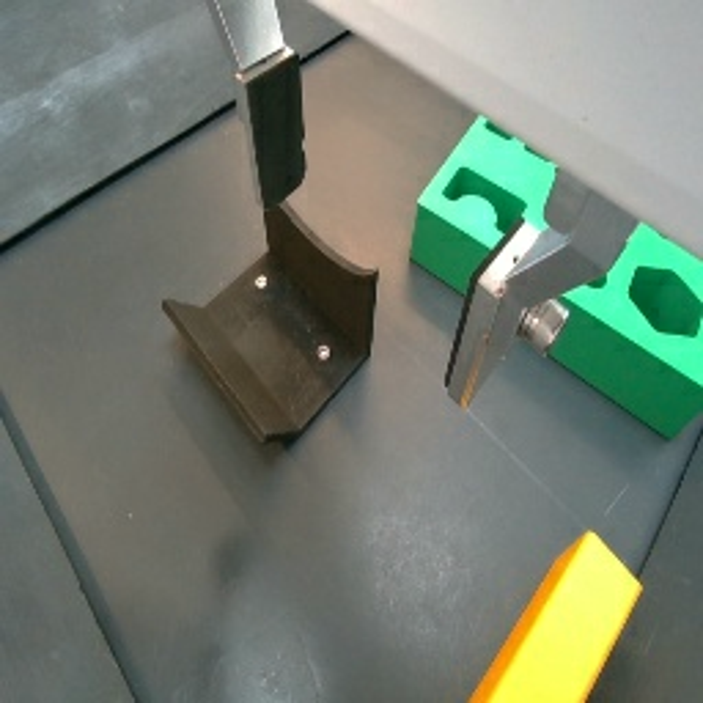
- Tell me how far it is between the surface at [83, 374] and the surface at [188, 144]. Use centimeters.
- 22.3 cm.
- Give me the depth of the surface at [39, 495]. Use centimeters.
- 29.0 cm.
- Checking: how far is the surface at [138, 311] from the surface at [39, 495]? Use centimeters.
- 12.6 cm.
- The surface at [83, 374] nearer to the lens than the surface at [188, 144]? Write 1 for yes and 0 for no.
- 1
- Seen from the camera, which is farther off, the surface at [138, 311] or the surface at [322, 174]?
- The surface at [322, 174].
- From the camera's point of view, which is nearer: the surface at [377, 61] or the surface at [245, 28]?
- The surface at [245, 28].
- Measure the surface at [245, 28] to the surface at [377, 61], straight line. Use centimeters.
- 44.4 cm.
